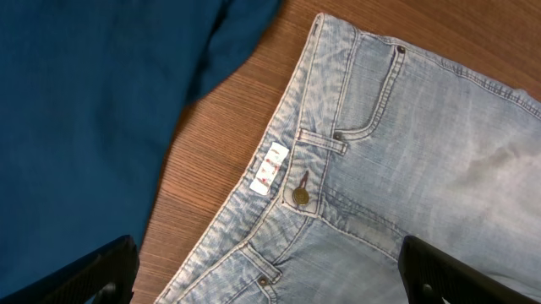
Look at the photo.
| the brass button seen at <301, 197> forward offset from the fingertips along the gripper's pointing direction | 6.2 inches. |
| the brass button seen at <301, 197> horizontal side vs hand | Right. |
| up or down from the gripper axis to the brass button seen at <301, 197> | Down. |
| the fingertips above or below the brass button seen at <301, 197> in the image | Below. |
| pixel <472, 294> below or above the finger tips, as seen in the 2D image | Below. |
